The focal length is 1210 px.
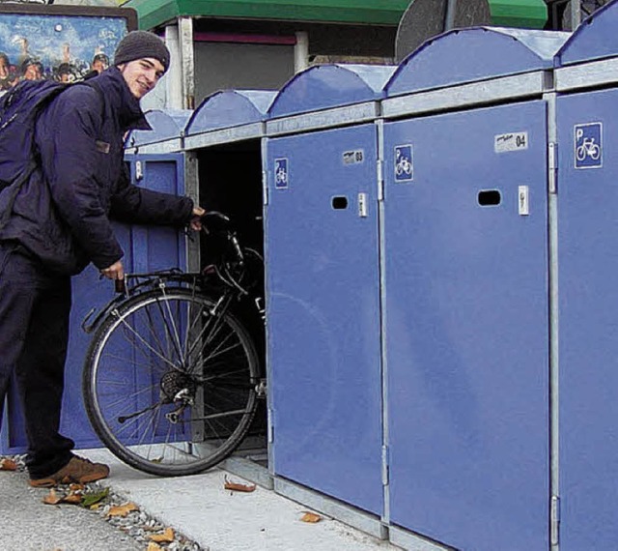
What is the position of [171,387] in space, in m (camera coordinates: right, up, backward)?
(-0.61, -0.49, -5.35)

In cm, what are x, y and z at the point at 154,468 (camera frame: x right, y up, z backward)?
(-66, -83, -520)

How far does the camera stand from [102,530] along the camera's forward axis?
4.54 meters

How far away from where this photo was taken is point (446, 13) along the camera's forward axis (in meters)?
4.88

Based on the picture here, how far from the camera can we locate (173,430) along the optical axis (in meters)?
5.48

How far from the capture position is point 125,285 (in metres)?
5.19

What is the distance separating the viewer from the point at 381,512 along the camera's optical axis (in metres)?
4.15

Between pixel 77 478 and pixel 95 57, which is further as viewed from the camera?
pixel 95 57

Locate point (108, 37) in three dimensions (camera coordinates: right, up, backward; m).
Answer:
(-1.20, 1.43, -7.25)

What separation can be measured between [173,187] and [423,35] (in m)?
1.41

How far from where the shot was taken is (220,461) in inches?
210

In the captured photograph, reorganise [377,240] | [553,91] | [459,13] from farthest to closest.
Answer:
1. [459,13]
2. [377,240]
3. [553,91]

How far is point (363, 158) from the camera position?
13.6 feet

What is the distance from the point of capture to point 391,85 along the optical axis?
3.95 metres

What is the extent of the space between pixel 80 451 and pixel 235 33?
4.09 metres

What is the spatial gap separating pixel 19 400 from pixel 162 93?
4115 mm

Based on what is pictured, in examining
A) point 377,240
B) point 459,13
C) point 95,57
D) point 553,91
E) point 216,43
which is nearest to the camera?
point 553,91

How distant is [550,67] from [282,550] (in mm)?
1905

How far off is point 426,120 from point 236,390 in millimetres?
2172

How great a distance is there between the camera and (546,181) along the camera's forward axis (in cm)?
326

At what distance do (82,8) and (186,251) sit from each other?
7.46ft

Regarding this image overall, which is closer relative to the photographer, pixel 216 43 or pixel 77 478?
pixel 77 478

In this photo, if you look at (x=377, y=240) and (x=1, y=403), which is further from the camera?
(x=1, y=403)
